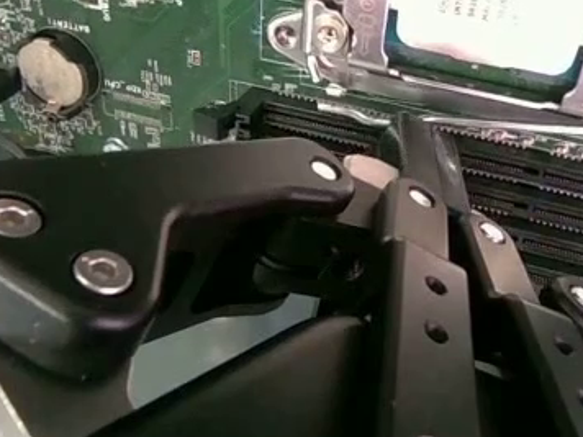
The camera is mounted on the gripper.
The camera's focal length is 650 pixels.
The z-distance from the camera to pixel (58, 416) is 2.8 inches.
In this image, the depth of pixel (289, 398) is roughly 3.0 inches.
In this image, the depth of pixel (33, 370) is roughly 2.9 inches.
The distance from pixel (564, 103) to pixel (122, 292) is 4.1 inches.
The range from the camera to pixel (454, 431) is 2.8 inches.
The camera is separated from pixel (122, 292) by 3.0 inches.
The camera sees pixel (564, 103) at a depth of 5.4 inches.
